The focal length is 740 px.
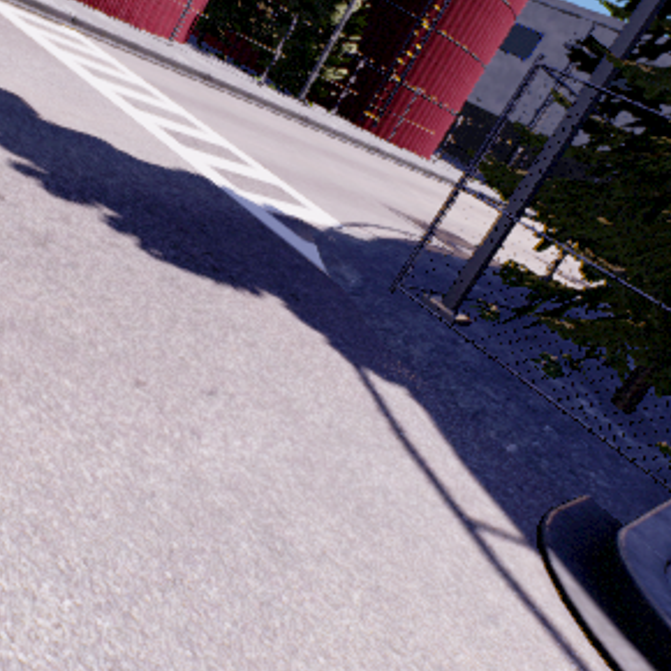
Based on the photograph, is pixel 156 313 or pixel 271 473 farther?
pixel 156 313

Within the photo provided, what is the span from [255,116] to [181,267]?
562 inches

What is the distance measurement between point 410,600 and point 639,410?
771 centimetres

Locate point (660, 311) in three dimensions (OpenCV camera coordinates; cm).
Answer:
(318, -33, 829)

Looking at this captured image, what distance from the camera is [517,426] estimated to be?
742cm

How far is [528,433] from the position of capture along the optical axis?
7421 millimetres

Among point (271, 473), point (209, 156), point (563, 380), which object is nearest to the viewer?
point (271, 473)

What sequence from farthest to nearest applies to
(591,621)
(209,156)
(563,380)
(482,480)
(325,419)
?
1. (209,156)
2. (563,380)
3. (482,480)
4. (325,419)
5. (591,621)

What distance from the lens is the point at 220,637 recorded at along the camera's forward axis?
3093 mm

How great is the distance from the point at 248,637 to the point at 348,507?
56.2 inches

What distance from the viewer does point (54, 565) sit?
2.84 m

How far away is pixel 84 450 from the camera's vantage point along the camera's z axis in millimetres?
3506

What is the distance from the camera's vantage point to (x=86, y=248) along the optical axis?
5.52m

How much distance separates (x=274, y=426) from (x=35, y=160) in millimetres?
3761

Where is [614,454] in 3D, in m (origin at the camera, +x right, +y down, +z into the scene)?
(2.65, 1.09, 8.29)

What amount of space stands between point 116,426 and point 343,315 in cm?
419

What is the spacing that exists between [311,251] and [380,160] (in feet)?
62.5

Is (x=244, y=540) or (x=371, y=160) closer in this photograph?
(x=244, y=540)

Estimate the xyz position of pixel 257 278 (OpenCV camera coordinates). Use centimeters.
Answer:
(-78, -57, 727)

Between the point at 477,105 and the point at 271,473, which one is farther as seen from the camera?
the point at 477,105

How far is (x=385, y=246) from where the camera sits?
12.1 meters

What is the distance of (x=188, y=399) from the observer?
177 inches

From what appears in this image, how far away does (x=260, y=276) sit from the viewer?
737 centimetres
